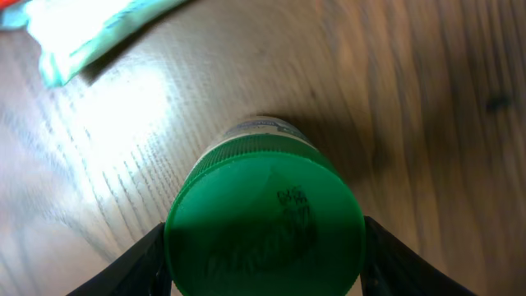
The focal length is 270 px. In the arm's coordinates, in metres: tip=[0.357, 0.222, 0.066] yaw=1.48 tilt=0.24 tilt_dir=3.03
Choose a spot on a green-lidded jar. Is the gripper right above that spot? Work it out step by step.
Green-lidded jar: pixel (265, 229)
Going straight down, the gripper lands at: (259, 244)
Offset right in the image ≈ 0.002 m
Offset up in the image ≈ 0.011 m
Image right, in the arm's axes = (cos(yaw), sin(yaw)) = (cos(1.48), sin(1.48)) = (0.091, 0.996)
Image up, in the arm's axes = (-sin(yaw), cos(yaw)) = (-0.996, 0.091)
Move = offset right × image right + offset up × image up = 0.002 × (0.091, 0.996) + 0.011 × (-0.996, 0.091) = (-0.011, 0.003) m
Target = tip + move = (0.357, 0.222) + (-0.011, 0.003) = (0.346, 0.225) m
Length of the move = √((-0.011)² + 0.003²) = 0.011 m
Lined up (within 0.02 m)? 0.011 < 0.02, so yes
